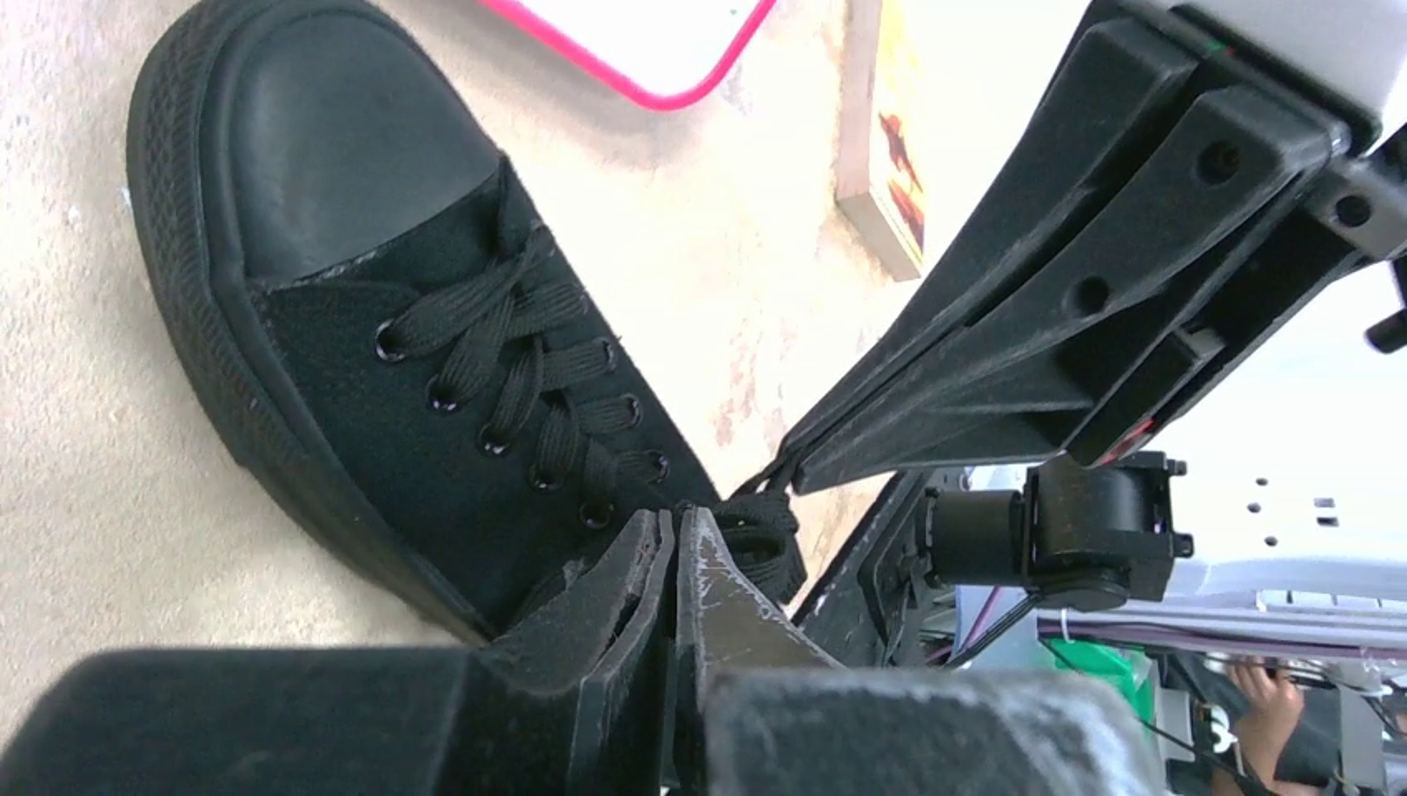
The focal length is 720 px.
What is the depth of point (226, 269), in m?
0.129
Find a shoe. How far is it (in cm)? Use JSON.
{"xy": [432, 405], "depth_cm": 15.4}
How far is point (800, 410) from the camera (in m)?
0.377
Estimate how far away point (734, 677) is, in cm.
3.3
